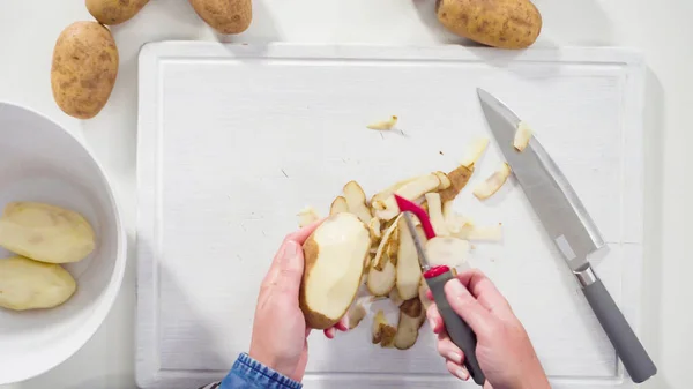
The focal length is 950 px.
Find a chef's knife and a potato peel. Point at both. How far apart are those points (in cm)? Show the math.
Chef's knife: at (565, 230), depth ≈ 94.6 cm
Potato peel: at (409, 194), depth ≈ 94.3 cm
Offset across the image ≈ 15.9 cm
Depth offset = 94.6 − 94.3 = 0.3 cm
Straight-line distance = √(offset across the image² + depth offset²) = √(15.9² + 0.3²) = 15.9 cm
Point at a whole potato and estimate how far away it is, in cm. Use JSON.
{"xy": [83, 68], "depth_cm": 91.3}
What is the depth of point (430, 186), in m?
0.95
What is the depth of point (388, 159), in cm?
95.9
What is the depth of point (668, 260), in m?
0.99
